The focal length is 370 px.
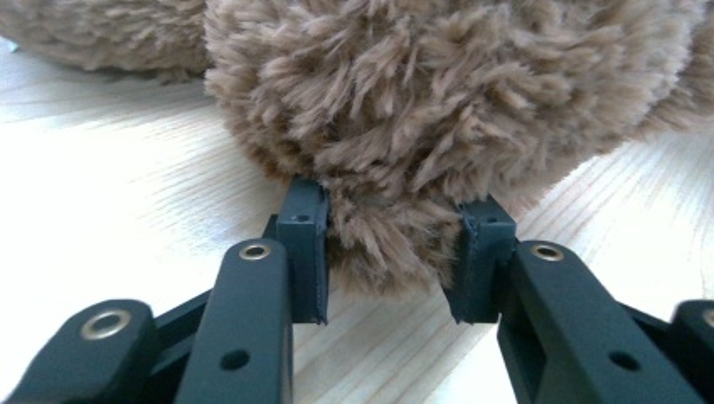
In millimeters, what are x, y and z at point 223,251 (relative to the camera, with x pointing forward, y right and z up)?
(123, -45, -17)

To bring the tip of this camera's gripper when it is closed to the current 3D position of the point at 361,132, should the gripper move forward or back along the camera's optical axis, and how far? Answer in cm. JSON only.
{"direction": "back", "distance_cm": 2.7}

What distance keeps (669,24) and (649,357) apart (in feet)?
0.215

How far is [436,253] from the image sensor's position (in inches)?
3.40

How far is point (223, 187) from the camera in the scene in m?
0.135

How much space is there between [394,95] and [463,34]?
17 mm

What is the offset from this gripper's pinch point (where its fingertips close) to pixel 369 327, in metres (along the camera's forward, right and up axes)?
(0.012, -0.001, -0.046)

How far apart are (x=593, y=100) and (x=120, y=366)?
9.7cm

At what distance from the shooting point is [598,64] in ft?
0.239

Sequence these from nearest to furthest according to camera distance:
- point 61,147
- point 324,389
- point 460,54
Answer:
point 460,54 → point 324,389 → point 61,147

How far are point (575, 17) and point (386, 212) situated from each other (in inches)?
2.17

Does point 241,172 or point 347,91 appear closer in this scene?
point 347,91

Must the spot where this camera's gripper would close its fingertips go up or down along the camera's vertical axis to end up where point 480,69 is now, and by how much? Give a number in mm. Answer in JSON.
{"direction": "up", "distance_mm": 22}

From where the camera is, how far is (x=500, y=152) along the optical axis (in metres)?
0.079

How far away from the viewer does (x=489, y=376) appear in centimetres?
11.9

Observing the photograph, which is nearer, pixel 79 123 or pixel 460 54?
pixel 460 54

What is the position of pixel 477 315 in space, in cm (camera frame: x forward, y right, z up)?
(8.2, 2.7, -2.6)

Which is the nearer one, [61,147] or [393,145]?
[393,145]

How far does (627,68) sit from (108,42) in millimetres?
158

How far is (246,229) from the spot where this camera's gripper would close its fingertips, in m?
0.050

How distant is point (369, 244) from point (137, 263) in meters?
0.080

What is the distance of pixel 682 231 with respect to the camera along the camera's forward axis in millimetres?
169

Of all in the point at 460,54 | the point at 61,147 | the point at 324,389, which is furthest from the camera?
the point at 61,147

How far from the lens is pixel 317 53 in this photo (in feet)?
0.251

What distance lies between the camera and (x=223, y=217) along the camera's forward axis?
129 mm

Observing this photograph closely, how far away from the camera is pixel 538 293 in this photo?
0.062 m

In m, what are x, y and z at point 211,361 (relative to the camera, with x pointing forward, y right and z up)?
(0.050, -0.020, -0.022)
